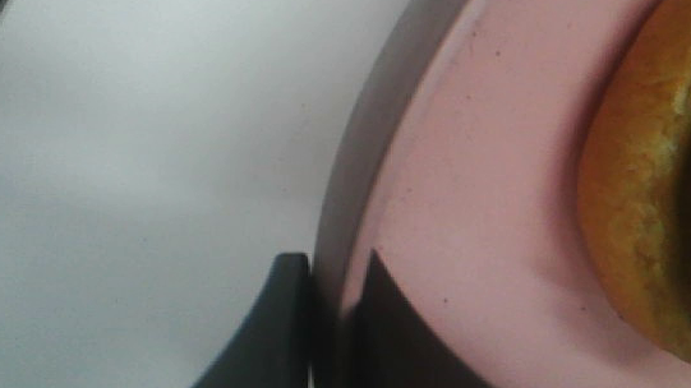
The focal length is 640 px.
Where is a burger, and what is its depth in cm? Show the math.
Location: (650, 194)
Opposite edges: (648, 15), (648, 338)
Size in pixels = 338 - 15 = 323 px
Physical size ≈ 6.8 cm
Depth = focal length × physical size / size in pixels = 640 × 6.8 / 323 = 13.5 cm
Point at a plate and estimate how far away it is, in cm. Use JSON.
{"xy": [478, 167], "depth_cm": 12.4}
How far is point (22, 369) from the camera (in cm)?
19.1
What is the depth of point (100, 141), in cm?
18.1
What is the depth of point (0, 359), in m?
0.188
